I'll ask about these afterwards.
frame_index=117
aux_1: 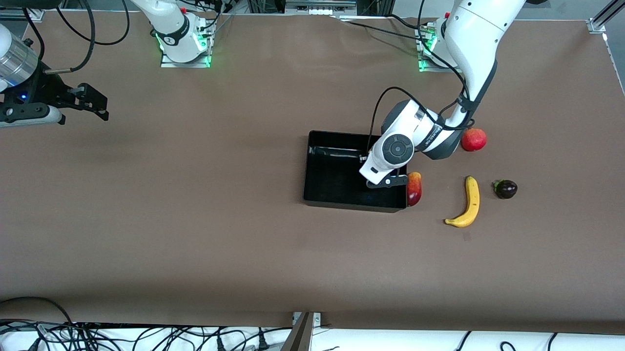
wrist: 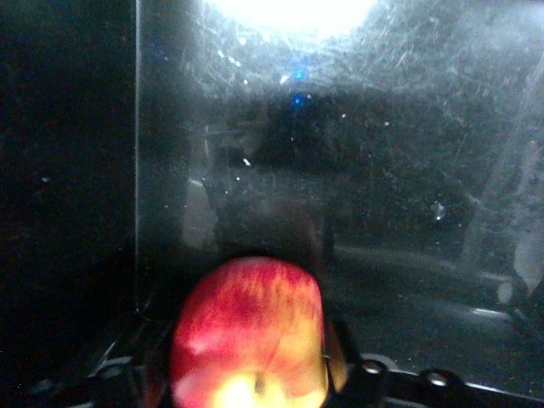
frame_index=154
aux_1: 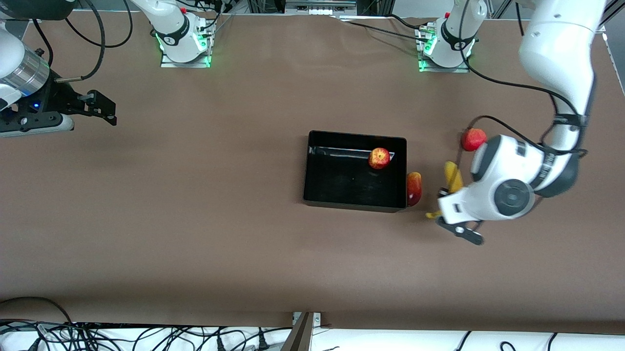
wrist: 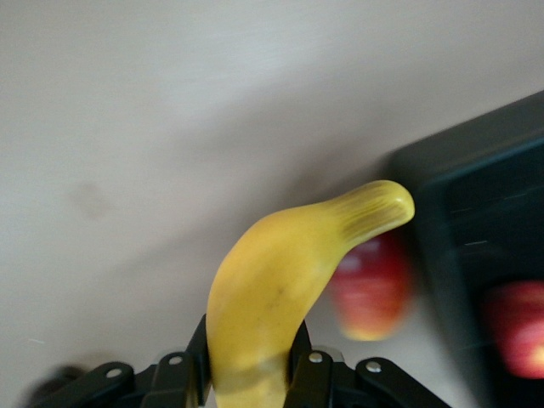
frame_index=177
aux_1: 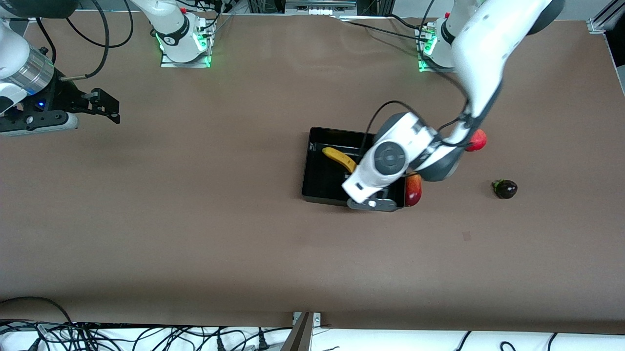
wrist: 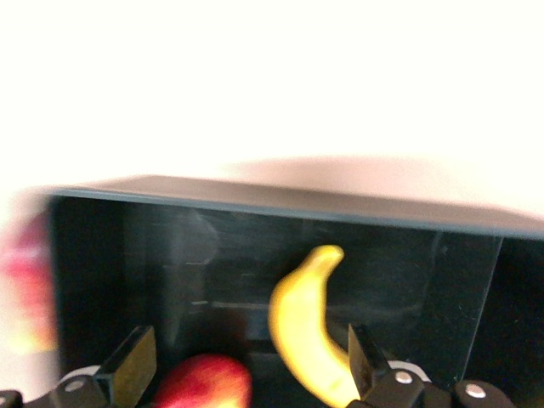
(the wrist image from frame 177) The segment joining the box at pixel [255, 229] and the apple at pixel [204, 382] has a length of 4.9 inches.
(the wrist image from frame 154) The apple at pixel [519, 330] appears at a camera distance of 10.6 inches.
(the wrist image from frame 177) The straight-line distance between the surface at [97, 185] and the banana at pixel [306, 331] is 7.7 inches.
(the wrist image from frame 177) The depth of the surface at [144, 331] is 5.6 inches.
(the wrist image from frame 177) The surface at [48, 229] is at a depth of 7.3 inches.
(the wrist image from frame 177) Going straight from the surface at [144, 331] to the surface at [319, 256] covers 5.9 inches.
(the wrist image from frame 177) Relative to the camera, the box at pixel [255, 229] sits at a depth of 10.2 inches.
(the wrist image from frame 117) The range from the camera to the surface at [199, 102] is 5.8 inches.
